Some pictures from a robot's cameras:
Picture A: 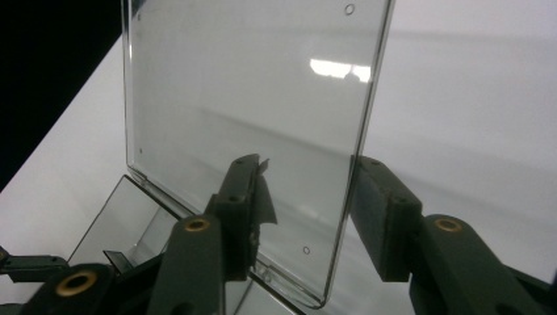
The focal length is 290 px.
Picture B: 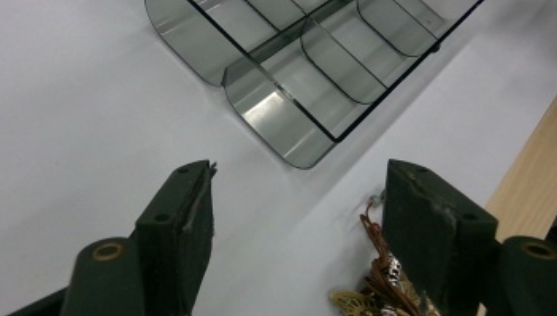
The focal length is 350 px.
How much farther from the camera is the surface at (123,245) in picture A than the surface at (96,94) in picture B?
7.1 cm
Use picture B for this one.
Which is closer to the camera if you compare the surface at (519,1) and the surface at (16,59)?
the surface at (16,59)
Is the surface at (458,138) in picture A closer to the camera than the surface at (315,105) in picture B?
yes
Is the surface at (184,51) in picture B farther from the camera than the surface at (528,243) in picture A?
yes
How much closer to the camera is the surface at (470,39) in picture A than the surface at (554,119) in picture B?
10.1 cm
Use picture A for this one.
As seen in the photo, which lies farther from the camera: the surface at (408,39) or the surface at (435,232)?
the surface at (408,39)
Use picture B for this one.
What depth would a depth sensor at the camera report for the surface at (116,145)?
~15.9 cm
